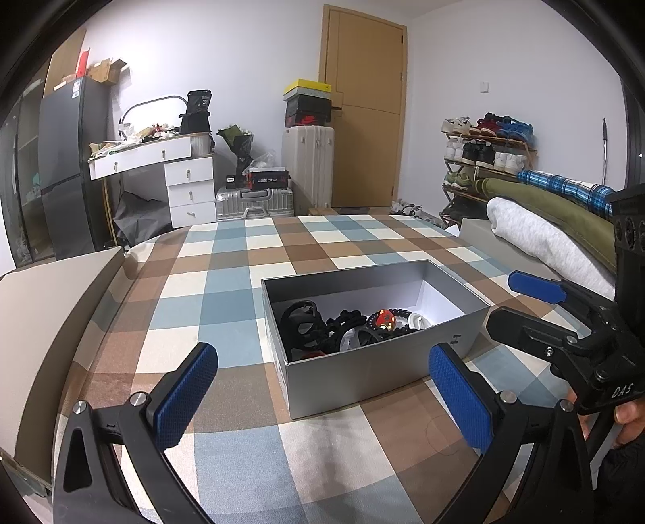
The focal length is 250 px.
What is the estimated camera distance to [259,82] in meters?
1.503

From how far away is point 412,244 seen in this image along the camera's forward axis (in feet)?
1.572

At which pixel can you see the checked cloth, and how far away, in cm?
(226, 282), 31.8 cm

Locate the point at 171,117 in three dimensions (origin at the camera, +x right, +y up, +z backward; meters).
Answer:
(-1.172, 1.233, -1.368)

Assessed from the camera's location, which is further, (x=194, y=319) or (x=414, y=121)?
(x=414, y=121)

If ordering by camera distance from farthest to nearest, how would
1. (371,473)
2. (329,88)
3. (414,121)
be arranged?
(414,121) → (329,88) → (371,473)

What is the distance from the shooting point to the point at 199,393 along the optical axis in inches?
3.25

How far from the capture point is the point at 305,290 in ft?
0.751

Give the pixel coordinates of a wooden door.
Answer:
[363,105]

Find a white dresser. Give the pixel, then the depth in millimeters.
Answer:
[189, 186], 1406 millimeters

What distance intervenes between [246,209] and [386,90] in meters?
1.819

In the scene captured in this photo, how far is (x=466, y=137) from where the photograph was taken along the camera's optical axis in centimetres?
123.7

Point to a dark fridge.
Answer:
(68, 169)

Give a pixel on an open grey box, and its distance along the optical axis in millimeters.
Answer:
[363, 370], 157 millimeters

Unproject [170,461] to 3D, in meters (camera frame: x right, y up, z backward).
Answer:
(-0.104, -0.127, -0.110)

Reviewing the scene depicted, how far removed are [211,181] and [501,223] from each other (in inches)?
63.26

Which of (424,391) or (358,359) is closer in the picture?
(358,359)

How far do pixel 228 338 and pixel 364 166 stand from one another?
2.303 metres

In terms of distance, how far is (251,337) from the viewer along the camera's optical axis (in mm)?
232

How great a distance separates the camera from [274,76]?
1.512 meters

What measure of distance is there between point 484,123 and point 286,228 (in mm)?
1514

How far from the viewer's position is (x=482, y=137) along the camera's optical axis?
111.2cm

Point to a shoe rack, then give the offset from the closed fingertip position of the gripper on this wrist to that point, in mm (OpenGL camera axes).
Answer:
(488,157), offset (989, 737, -981)
